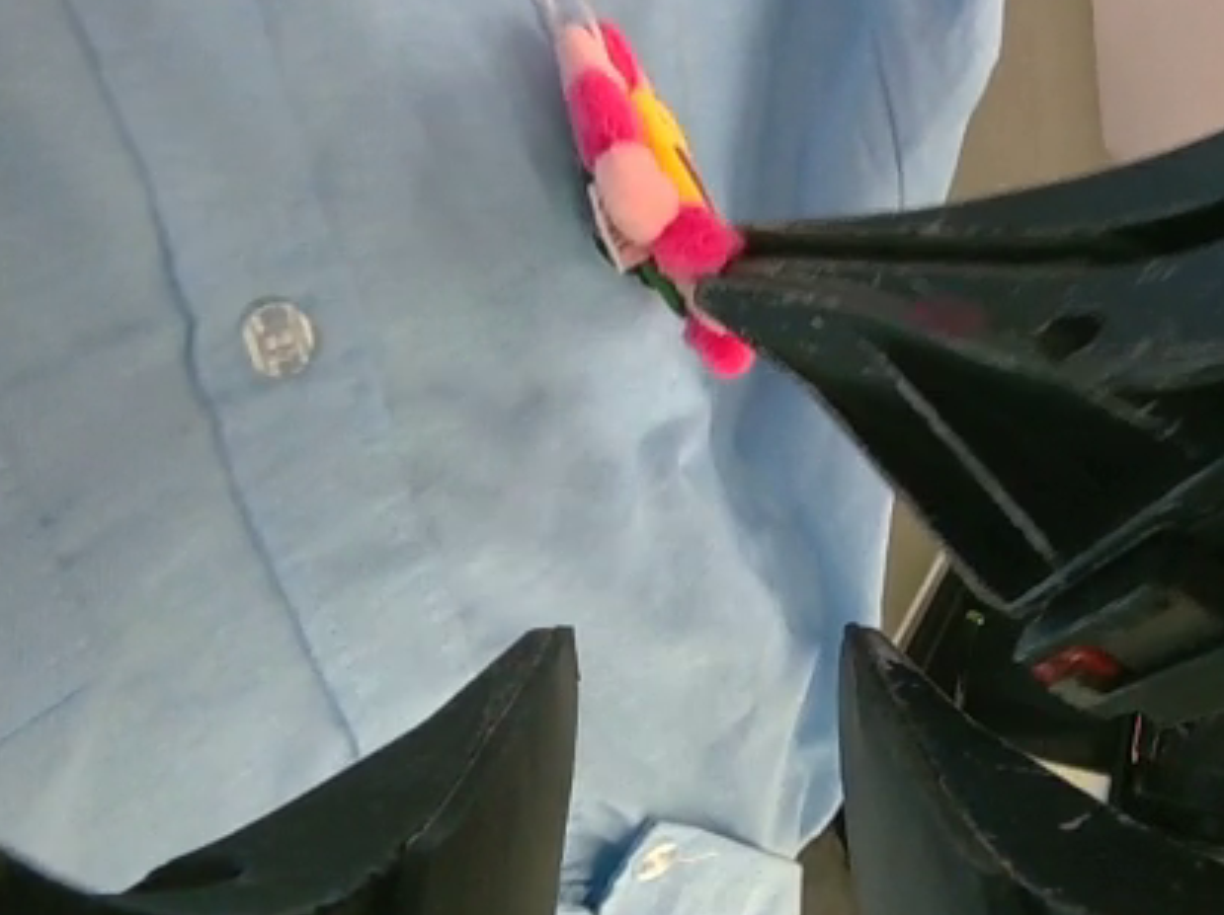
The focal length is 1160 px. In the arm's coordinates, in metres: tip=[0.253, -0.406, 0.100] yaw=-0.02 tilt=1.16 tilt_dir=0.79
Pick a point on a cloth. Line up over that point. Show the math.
Cloth: at (108, 72)
Where the gripper would land: (306, 585)
Offset right in the image ~ -0.031 m
Offset up in the image ~ 0.076 m
Image right, in the arm's axes = (cos(yaw), sin(yaw)) = (cos(-0.02), sin(-0.02)) = (1.000, -0.020)
Image up, in the arm's axes = (-sin(yaw), cos(yaw)) = (0.020, 1.000)
Move = offset right * image right + offset up * image up = -0.031 * (1.000, -0.020) + 0.076 * (0.020, 1.000) = (-0.029, 0.077) m
Goal = tip + move = (0.253, -0.406) + (-0.029, 0.077) = (0.224, -0.329) m
Distance to move = sqrt((-0.029)**2 + 0.077**2) = 0.082 m
Lined up already (within 0.02 m)? 0.082 >= 0.02, so no
